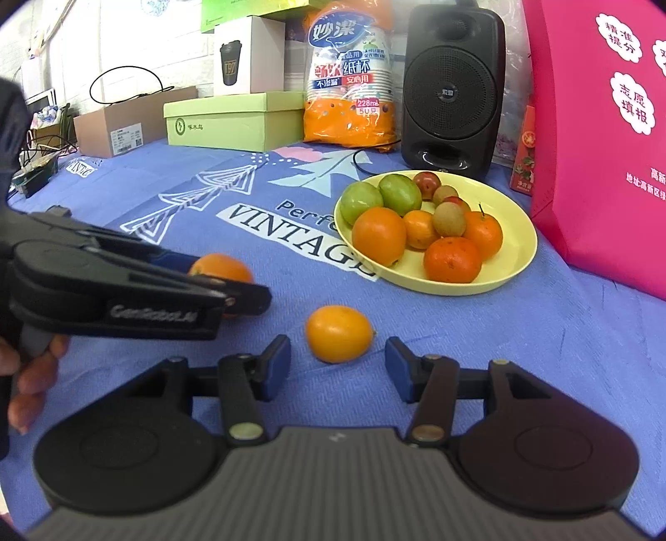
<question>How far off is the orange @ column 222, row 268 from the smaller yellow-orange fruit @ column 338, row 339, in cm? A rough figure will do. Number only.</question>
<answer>8</answer>
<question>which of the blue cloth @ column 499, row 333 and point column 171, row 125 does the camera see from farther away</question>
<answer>point column 171, row 125</answer>
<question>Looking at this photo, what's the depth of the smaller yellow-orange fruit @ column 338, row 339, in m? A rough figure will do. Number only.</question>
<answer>0.15</answer>
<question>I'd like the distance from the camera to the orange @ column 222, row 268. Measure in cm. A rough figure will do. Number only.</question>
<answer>17</answer>
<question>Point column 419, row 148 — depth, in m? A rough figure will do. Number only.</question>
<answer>0.37</answer>
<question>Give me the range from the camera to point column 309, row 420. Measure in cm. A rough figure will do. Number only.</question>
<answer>14</answer>
